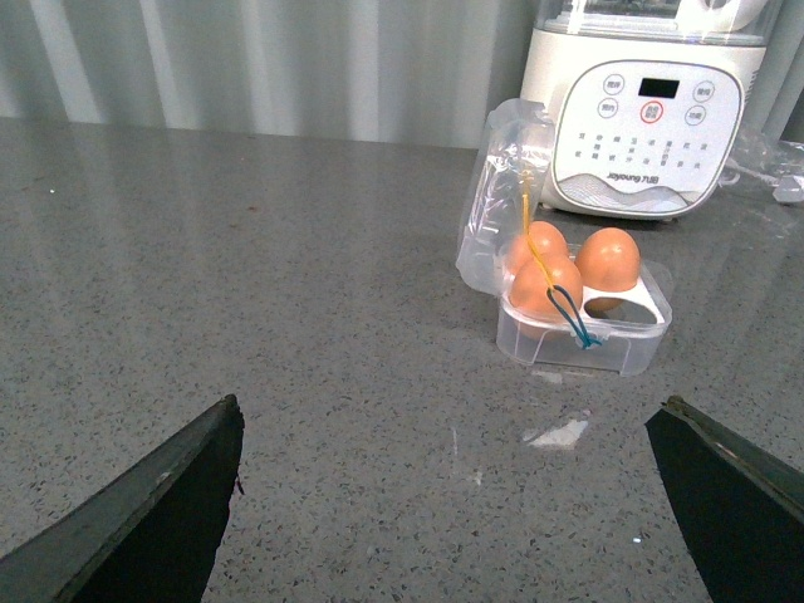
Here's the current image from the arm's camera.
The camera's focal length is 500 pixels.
**Question:** In the image from the wrist camera, what shift lines the gripper up on the white kitchen appliance located at (641,107)?
**Answer:** right: 20.2 cm and up: 0.5 cm

**Question:** Suppose you drive the end effector forward by 6.9 cm. Would you still come up short of the box located at (589,352)? Reply YES or NO.
**Answer:** YES

**Question:** Is the box located at (589,352) on the left or right of the gripper as seen in the photo?
**Answer:** right

**Question:** How far does the TCP still need to travel forward to reach the level of the white kitchen appliance located at (641,107)?
**Answer:** 38.8 cm

